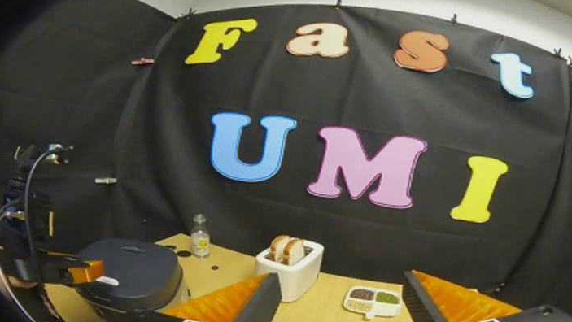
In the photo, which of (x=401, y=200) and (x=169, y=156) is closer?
(x=401, y=200)

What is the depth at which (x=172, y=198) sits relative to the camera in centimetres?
103.7

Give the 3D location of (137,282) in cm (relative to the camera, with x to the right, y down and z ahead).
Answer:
(-26.2, 21.4, 33.5)

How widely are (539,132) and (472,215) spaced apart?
46.0 centimetres

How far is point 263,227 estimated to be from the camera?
966 millimetres

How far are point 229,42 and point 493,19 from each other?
1.154 m

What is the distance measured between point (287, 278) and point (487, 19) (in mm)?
1355

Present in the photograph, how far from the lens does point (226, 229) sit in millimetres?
1030

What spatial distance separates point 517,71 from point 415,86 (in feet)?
1.470

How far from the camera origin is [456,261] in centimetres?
71.3

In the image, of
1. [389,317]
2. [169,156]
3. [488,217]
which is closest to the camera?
[389,317]

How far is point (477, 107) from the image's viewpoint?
69.3cm

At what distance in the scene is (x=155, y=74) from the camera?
100.1cm

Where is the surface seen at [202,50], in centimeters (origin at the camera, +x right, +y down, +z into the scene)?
(-38.1, -53.2, 97.9)

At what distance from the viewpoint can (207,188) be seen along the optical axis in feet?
3.374

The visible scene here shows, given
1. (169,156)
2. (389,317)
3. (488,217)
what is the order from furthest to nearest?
(169,156) > (488,217) > (389,317)

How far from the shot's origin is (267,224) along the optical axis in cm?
95.5

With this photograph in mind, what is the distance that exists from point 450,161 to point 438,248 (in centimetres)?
35.6

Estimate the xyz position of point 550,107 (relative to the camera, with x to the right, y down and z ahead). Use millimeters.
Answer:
(980, -269, 576)

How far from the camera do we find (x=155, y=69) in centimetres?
100.1

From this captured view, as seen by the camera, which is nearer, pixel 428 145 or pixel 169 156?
pixel 428 145

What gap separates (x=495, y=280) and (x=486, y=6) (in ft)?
4.541

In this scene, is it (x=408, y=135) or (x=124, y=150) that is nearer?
(x=408, y=135)
